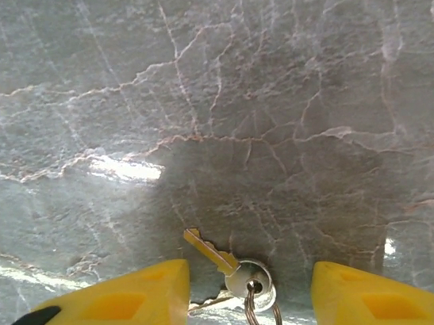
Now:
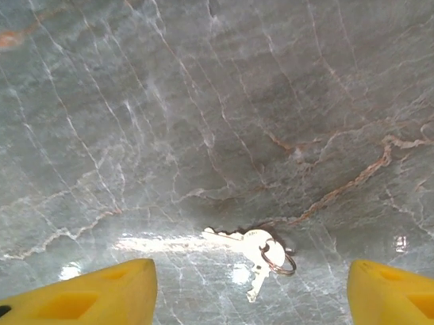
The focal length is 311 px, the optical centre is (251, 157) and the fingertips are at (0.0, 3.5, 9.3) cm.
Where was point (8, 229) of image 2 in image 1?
[3, 132]
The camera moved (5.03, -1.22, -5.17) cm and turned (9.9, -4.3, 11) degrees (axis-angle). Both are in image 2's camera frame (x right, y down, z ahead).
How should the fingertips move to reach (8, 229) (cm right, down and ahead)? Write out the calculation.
In image 1: (3, 132)
Lens distortion: small
With the camera's turn undone = (3, 132) rotated by (-9.9, 4.3, -11) degrees = (41, 229)
Disparity in x = 41 − 8 = 33 px
Pixels from centre = 41 − 251 = -210 px
Depth = (focal length × move right − pixels from centre × move ahead) ÷ disparity = (311 × 5.03 − (-210) × (-5.17)) ÷ 33 = (1564.33 − 1085.7) ÷ 33 = 478.63 ÷ 33 = 14.5 cm
Right of the camera = (x − centre x) × depth ÷ focal length = (8 − 251) × 14.5 ÷ 311 = -11.3 cm
Down from the camera = (y − centre y) × depth ÷ focal length = (229 − 157) × 14.5 ÷ 311 = 3.4 cm
From the fingertips = (right, down, depth) − fingertips = (-11.3, 3.4, 14.5) − (0.0, 3.5, 9.3) = (-11.3, -0.1, 5.2) cm
Between the fingers? no
